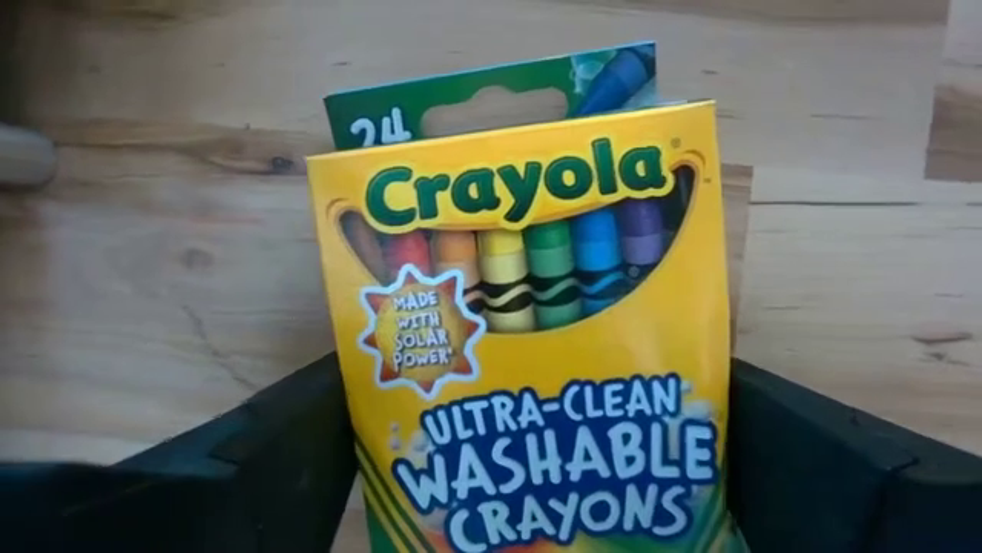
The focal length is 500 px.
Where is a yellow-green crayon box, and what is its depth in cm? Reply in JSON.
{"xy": [528, 354], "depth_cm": 8.0}
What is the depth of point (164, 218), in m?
0.118
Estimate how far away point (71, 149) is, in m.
0.116
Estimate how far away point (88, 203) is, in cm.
11.8
